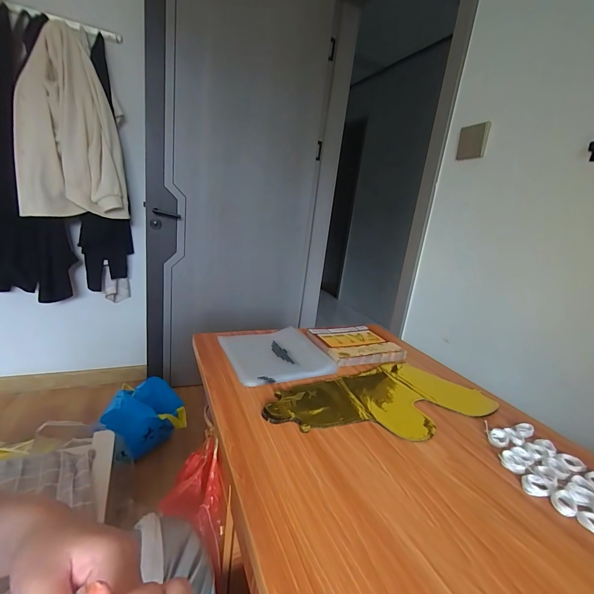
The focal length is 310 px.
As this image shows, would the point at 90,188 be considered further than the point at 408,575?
Yes

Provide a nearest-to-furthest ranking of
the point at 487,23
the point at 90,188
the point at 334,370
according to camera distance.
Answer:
the point at 334,370 → the point at 487,23 → the point at 90,188

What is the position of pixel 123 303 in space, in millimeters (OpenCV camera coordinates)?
(-964, 34, 1736)

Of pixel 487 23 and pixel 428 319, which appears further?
pixel 428 319

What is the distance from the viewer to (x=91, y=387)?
1.707 metres

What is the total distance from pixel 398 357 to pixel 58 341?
71.27 inches

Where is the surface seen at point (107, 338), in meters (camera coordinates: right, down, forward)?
(-1.081, 0.239, 1.787)

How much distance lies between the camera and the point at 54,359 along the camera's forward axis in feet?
5.582

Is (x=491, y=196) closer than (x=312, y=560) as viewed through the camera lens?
No

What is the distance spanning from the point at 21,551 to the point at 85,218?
1426 mm

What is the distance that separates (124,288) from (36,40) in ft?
3.350

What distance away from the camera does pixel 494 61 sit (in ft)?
2.705

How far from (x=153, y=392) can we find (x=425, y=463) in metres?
1.226

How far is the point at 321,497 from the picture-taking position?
0.369 meters

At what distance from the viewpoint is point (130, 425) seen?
4.110ft

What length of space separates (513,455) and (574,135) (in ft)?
2.623

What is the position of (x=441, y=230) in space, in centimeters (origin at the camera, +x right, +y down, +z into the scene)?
(48.2, -22.4, 104.5)

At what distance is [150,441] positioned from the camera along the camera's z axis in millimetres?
1296

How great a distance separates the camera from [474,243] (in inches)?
40.10

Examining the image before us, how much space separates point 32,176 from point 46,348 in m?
0.917

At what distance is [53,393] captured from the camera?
1642mm

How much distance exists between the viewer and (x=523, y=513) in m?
0.384

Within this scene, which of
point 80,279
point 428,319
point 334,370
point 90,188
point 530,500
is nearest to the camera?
point 530,500
